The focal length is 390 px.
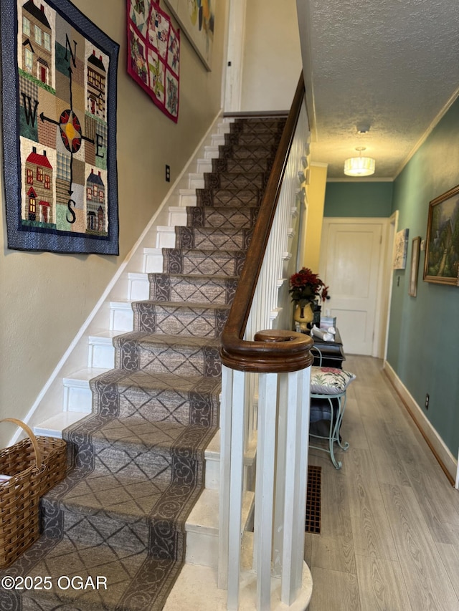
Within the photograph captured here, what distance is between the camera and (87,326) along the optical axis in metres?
2.22

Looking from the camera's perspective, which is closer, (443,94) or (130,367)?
(130,367)

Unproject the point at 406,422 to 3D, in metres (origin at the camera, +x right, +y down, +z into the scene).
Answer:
(1.53, 1.01, 3.37)

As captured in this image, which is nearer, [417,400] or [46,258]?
[46,258]

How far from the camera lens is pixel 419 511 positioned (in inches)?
84.2

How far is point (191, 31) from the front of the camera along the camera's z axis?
131 inches

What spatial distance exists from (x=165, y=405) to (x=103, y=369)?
525mm

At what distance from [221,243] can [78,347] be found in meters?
1.25

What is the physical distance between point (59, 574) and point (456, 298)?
2632 millimetres

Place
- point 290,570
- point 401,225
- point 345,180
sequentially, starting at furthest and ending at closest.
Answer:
point 345,180, point 401,225, point 290,570

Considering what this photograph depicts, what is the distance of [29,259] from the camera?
175 centimetres

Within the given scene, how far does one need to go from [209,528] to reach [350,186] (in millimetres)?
5253

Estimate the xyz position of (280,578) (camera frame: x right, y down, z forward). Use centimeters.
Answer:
(16, 87, 124)

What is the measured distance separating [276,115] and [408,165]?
63.3 inches

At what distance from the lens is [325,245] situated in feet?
19.2

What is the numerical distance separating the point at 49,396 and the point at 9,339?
15.8 inches

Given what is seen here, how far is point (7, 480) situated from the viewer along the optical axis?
4.75ft

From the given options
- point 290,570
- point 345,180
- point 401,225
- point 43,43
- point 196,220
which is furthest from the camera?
point 345,180

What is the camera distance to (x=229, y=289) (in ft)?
8.24

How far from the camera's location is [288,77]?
205 inches

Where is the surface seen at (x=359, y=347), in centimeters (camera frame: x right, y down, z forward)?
(196, 64, 587)

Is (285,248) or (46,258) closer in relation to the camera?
(46,258)

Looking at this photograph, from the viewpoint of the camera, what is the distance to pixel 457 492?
233 cm
